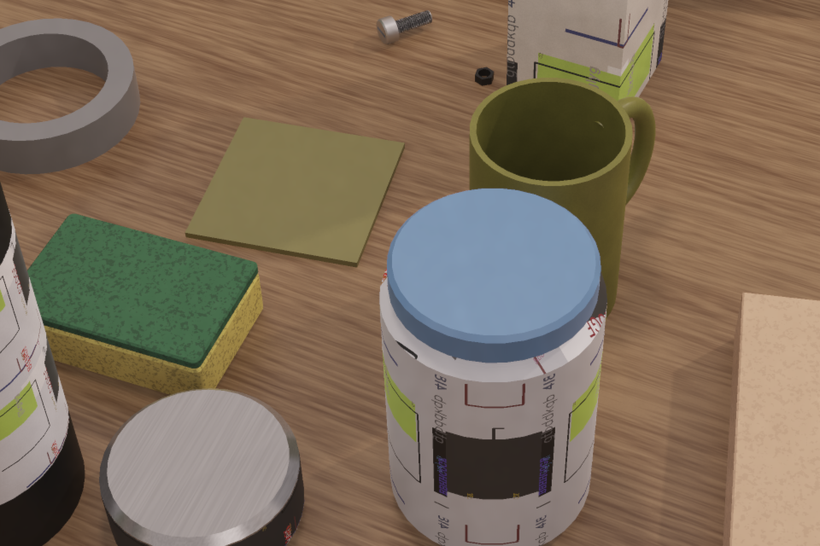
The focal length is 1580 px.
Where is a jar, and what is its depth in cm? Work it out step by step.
Pixel: (492, 367)
Edges: (383, 367), (600, 367)
Size in the image = 600 − 383 = 217 px
Physical size ≈ 8.4 cm
Depth = focal length × physical size / size in the image = 1580 × 8.4 / 217 = 61.2 cm
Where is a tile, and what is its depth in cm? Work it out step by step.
Pixel: (297, 192)
Edges: (213, 175), (381, 205)
Size in the image = √((381 − 213)² + (205 − 175)²) = 171 px
Physical size ≈ 9.2 cm
Depth = focal length × physical size / size in the image = 1580 × 9.2 / 171 = 85.0 cm
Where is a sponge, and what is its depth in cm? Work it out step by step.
Pixel: (143, 304)
Edges: (120, 379), (159, 236)
Size in the image = √((159 − 120)² + (379 − 236)²) = 148 px
Physical size ≈ 7.3 cm
Depth = focal length × physical size / size in the image = 1580 × 7.3 / 148 = 77.9 cm
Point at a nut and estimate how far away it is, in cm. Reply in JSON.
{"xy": [484, 79], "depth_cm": 88.0}
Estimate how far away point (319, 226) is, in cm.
80.6
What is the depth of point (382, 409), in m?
0.729
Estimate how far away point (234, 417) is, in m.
0.683
